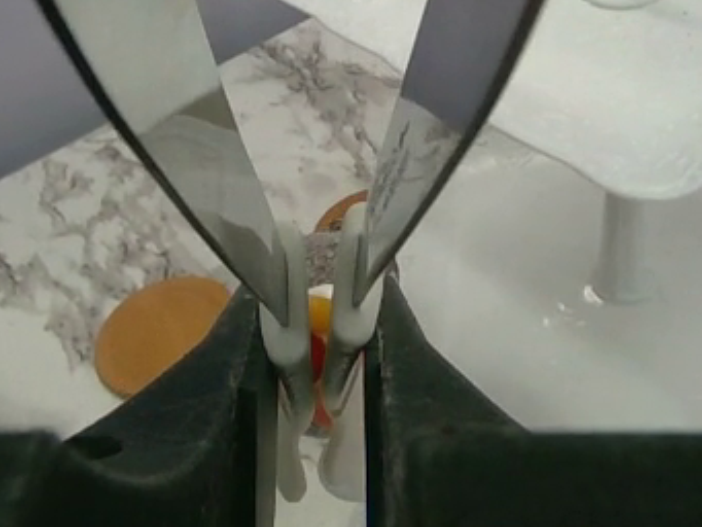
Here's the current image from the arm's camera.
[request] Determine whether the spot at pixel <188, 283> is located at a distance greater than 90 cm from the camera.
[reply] Nope.
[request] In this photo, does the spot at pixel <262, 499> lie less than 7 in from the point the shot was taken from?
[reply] Yep.
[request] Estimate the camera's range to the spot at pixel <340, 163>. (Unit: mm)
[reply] ~581 mm.
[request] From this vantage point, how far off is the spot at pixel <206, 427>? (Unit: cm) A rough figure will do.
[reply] ~8 cm.
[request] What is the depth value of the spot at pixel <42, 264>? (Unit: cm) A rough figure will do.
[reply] ~56 cm.
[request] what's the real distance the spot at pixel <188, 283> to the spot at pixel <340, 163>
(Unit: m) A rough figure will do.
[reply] ~0.14 m.
